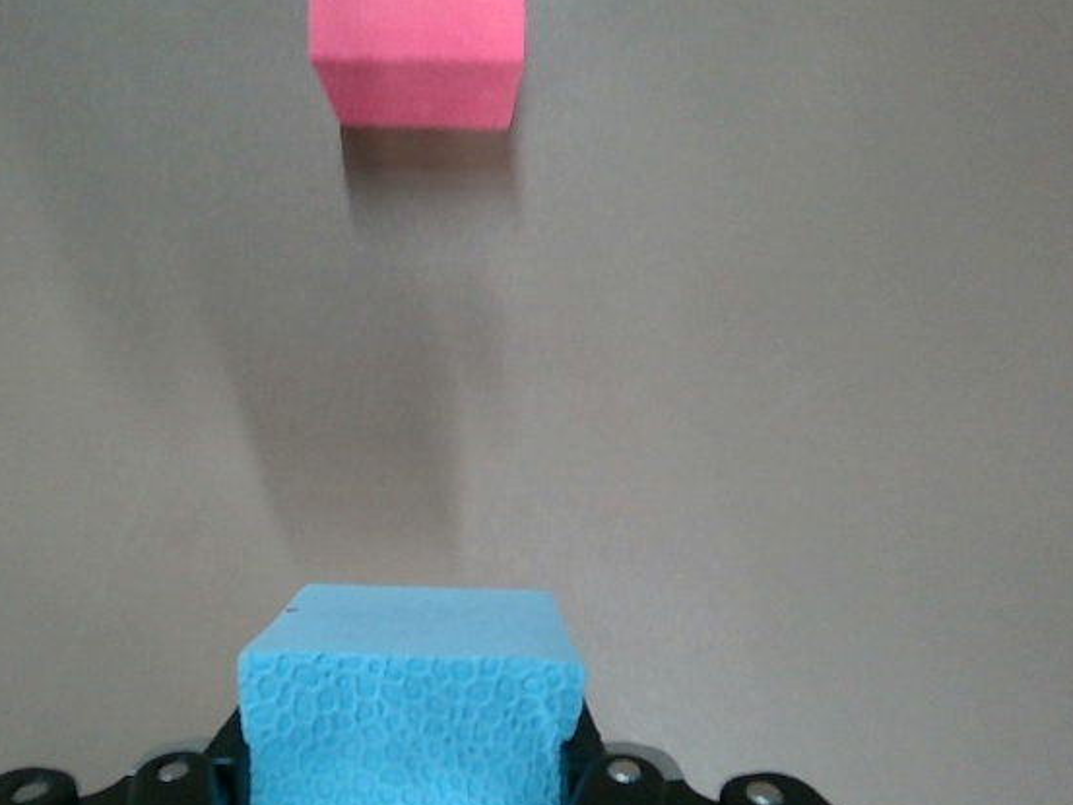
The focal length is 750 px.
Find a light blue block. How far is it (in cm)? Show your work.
Location: (410, 714)
Edge pixels: (251, 747), (559, 747)
Apparent span = 559 − 251 = 308 px
Physical span ≈ 5.0 cm
Distance = focal length × physical span ÷ apparent span = 750 × 5.0 ÷ 308 = 12.2 cm
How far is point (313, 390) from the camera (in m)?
0.273
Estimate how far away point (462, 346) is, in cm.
27.2
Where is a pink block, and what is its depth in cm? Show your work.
Location: (406, 51)
Edge pixels: (311, 54), (522, 54)
Apparent span = 522 − 311 = 211 px
Physical span ≈ 5.8 cm
Distance = focal length × physical span ÷ apparent span = 750 × 5.8 ÷ 211 = 20.6 cm
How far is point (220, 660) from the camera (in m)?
0.284
